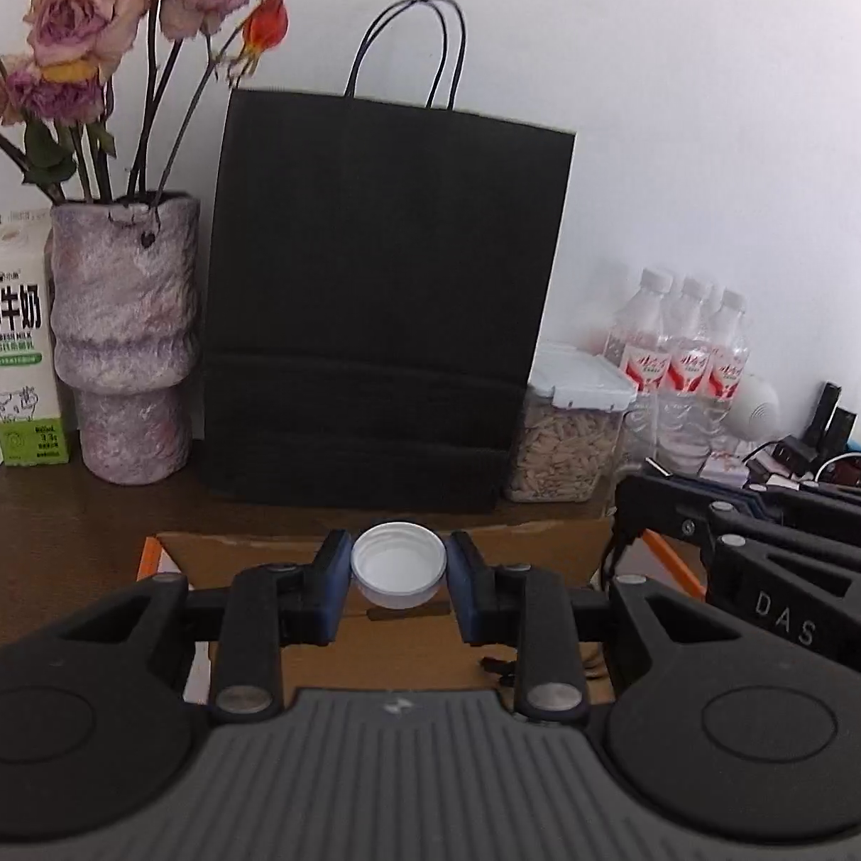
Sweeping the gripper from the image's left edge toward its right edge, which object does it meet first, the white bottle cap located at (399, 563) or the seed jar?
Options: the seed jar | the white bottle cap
the white bottle cap
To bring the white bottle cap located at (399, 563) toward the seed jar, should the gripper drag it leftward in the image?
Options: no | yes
no
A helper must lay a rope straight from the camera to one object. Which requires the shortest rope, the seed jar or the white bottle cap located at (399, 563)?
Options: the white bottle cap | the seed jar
the white bottle cap
